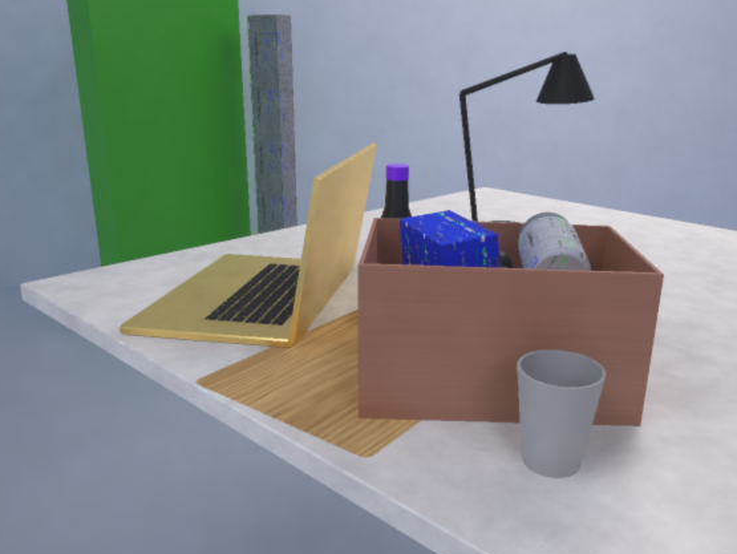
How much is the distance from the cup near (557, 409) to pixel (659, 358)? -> 348 mm
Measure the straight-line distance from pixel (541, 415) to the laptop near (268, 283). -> 601 mm
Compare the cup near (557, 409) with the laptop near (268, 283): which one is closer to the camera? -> the cup
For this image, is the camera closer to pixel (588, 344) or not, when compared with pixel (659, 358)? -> yes
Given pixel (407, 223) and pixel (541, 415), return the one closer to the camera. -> pixel (541, 415)
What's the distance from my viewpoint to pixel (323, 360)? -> 829 mm
